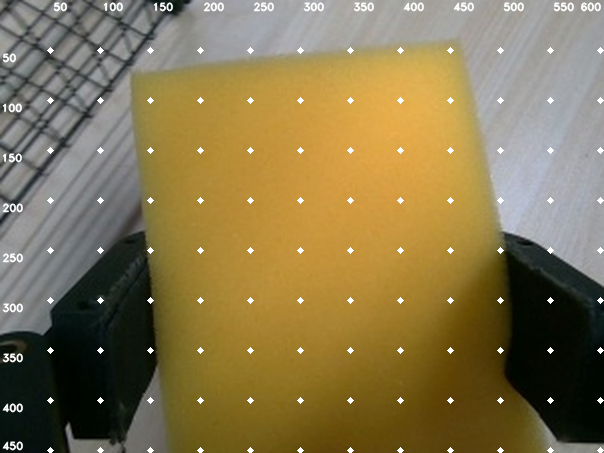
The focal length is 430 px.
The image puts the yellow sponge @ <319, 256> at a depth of 7.9 centimetres.
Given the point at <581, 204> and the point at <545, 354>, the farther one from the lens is the point at <581, 204>.
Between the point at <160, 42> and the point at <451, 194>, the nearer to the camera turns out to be the point at <451, 194>.
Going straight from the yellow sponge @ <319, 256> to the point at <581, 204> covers 14.5 centimetres.
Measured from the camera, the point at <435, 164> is 8.3 centimetres away.
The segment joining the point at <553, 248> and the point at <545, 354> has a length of 11.2 centimetres.
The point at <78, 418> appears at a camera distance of 6.5 centimetres.
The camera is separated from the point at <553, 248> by 17.1 centimetres.
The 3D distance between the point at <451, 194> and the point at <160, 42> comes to 13.3 centimetres.
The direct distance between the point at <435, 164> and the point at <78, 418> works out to 7.5 centimetres.
